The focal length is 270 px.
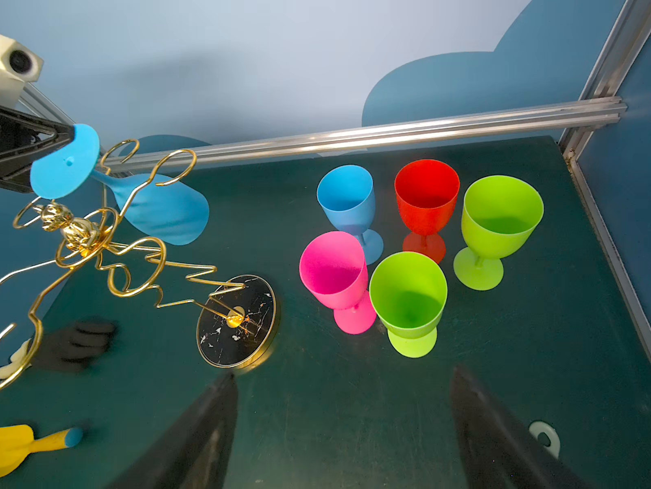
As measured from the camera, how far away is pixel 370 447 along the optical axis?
38.4 centimetres

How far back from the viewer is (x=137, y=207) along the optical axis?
1.086 feet

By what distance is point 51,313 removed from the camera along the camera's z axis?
0.70 m

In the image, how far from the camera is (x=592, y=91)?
0.44 m

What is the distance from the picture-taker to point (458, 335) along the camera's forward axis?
1.359 ft

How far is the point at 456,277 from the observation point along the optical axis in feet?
1.49

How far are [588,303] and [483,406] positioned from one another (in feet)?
1.48

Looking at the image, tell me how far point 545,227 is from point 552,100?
0.781 feet

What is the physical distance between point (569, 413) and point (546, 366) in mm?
50

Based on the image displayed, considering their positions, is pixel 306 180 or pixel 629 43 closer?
pixel 629 43

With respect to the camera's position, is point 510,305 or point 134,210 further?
point 510,305

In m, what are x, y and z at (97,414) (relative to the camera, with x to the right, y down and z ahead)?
(-0.405, 0.281, 0.531)

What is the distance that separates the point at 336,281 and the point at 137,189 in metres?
0.27

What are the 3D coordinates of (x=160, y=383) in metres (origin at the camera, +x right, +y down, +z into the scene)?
(-0.294, 0.230, 0.524)

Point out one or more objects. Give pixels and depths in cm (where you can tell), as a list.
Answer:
- dark green mat (367, 402): 41.0 cm
- black glove (71, 342): 59.6 cm
- blue wine glass (164, 212)
- yellow scoop (4, 450)

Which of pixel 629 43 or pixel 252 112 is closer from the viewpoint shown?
pixel 629 43

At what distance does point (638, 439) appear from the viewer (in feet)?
1.01

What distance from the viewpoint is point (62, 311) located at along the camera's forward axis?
688 mm
